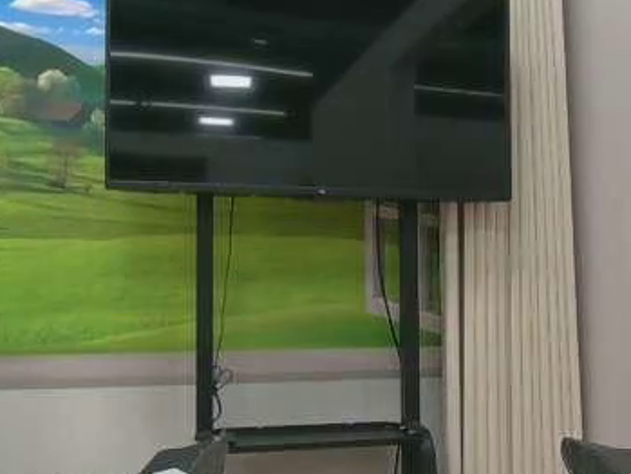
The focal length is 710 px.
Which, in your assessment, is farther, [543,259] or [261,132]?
[543,259]

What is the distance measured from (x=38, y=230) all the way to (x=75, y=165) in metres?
0.184

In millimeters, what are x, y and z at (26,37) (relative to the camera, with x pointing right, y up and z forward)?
(-711, 490, 1830)

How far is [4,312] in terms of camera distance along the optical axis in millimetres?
1757

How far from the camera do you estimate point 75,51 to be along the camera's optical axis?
1843mm

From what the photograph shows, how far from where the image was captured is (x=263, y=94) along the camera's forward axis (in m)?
1.642

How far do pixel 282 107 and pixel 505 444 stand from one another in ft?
3.282

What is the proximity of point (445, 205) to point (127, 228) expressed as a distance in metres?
0.810

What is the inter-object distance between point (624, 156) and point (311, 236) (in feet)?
2.634

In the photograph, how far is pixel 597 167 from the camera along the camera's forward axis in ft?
5.846

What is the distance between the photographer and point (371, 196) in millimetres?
1676

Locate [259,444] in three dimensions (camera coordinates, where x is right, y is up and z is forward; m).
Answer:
(-0.122, -0.455, 1.530)

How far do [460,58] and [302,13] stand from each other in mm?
392

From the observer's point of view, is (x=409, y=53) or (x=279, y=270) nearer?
(x=409, y=53)

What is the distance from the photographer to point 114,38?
1592 mm

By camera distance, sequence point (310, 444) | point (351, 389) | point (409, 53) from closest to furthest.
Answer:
1. point (310, 444)
2. point (409, 53)
3. point (351, 389)

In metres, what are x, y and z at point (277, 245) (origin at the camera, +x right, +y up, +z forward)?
(-0.097, -0.025, 1.862)

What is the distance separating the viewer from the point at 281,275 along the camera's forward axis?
185.5cm

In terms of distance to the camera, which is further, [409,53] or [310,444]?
[409,53]

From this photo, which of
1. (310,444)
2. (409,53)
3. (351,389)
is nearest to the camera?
(310,444)

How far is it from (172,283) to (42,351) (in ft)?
1.160

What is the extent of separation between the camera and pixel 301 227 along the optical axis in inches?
73.80

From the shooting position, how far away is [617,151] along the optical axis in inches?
67.06
